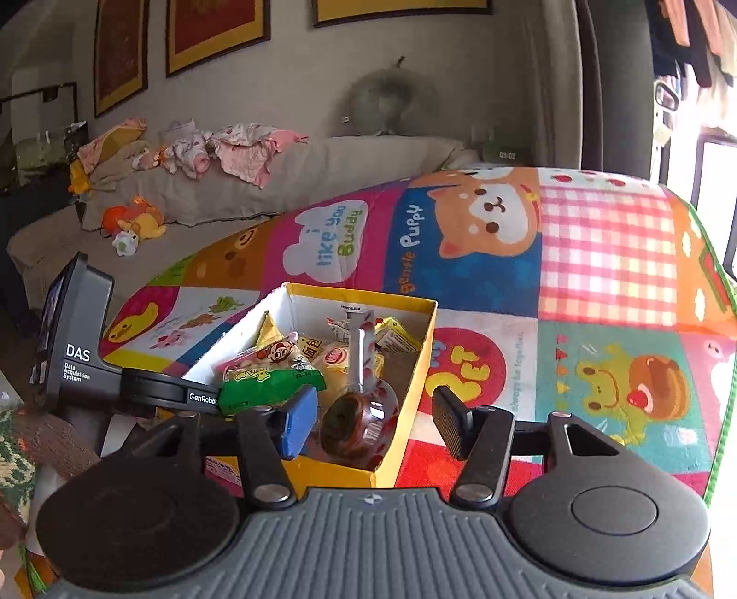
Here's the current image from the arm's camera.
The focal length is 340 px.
Work out how much farther the point at (120, 136) lies from the camera than the plush toy @ (133, 221) does.
~22.1 cm
Less than 60 cm between the lens and the point at (344, 359)? Write 1 for yes and 0 for no.
1
What's the as-the-crow-flies distance from the plush toy @ (133, 221) to the point at (242, 215)?
~49.8 cm
Can you tell me whether the point at (533, 263) or the point at (553, 50) is closer to the camera?
The point at (533, 263)
